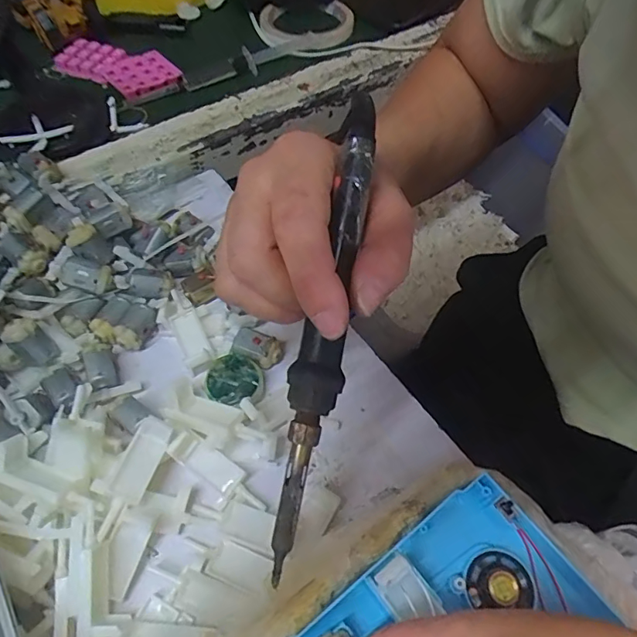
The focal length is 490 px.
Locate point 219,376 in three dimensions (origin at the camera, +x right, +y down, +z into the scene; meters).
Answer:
(-0.057, 0.033, 0.283)

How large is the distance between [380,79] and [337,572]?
428 millimetres

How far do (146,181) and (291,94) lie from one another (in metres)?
0.155

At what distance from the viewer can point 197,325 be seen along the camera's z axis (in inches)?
11.95

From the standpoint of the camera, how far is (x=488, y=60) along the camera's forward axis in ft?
1.101

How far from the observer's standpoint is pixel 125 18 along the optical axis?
0.497 m

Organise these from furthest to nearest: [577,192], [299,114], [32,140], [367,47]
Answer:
[367,47]
[299,114]
[32,140]
[577,192]

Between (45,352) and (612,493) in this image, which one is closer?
(45,352)

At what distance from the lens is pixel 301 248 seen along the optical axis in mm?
177

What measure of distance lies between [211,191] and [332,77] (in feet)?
0.560

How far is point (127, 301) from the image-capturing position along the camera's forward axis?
0.309 metres

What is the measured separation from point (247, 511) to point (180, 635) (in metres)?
0.060

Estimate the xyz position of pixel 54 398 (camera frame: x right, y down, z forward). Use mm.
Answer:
(-146, 44, 272)

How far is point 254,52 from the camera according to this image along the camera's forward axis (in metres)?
0.463

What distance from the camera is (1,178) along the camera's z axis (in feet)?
1.112

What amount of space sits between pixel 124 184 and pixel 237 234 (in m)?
0.219

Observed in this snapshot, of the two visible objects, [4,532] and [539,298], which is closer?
[4,532]

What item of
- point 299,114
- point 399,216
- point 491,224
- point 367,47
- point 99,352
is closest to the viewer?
point 399,216

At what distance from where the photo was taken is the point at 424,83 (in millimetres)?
357

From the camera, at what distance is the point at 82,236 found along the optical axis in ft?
0.991

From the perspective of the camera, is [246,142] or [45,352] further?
[246,142]

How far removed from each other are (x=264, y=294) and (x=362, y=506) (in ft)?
0.445

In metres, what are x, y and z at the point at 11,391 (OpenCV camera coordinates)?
(-0.181, 0.043, 0.289)
